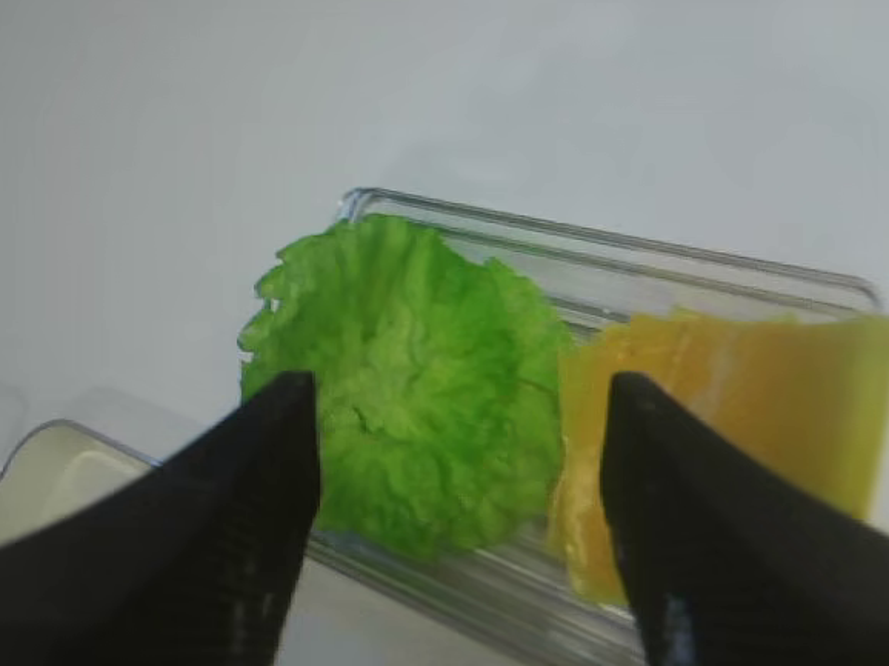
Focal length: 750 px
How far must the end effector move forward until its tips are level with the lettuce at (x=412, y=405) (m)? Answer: 0.142
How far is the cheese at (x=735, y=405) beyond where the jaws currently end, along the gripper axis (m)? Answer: 0.103
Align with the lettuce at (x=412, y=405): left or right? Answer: left
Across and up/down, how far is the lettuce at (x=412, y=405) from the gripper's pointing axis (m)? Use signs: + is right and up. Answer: -0.018, -0.083
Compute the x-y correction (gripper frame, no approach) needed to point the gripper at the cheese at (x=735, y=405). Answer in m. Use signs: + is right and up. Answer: +0.088, -0.060
